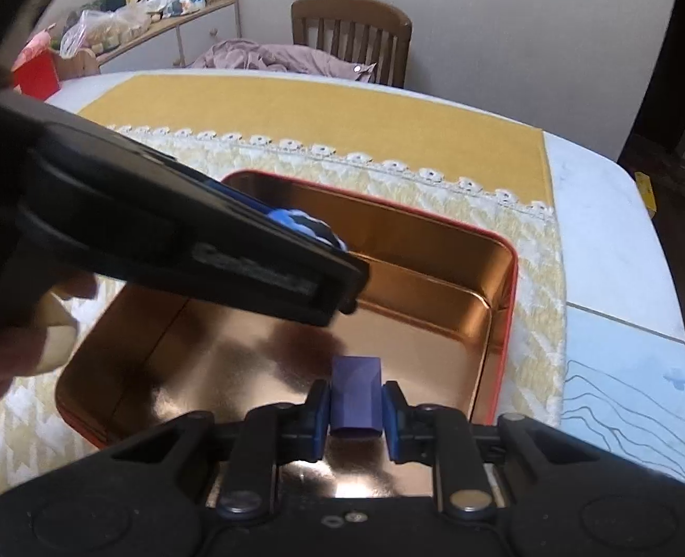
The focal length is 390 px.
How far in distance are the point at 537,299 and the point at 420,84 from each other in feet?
3.385

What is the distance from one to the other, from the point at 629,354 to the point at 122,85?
30.86 inches

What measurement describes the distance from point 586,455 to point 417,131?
384 mm

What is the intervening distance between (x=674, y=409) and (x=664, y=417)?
0.015 metres

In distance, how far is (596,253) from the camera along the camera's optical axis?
0.937ft

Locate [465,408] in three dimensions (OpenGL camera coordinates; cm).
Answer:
(6.7, -7.1, -19.7)

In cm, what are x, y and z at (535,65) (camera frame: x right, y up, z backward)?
(54.1, 61.7, -89.3)

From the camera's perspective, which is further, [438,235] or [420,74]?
[420,74]

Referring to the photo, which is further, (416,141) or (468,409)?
(416,141)

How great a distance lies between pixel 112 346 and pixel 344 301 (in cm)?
14.4

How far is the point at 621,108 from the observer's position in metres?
0.857

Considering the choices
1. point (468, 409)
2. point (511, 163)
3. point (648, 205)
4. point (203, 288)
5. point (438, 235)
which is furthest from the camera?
point (648, 205)

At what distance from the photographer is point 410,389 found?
8.18 inches

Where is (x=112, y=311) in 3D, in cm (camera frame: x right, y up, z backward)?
(-11.6, -1.5, -17.2)

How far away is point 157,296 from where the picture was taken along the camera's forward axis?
0.679ft

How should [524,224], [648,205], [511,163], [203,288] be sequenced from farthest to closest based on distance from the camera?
[648,205] → [511,163] → [524,224] → [203,288]

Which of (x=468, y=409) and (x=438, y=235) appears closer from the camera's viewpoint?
(x=468, y=409)

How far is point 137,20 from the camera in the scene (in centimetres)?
72.8

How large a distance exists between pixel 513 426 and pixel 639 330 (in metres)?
0.244

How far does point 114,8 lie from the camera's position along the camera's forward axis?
0.745 metres

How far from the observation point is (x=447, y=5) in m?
0.861

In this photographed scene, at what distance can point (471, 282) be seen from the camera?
0.233 metres

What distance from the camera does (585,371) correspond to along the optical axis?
21.7cm
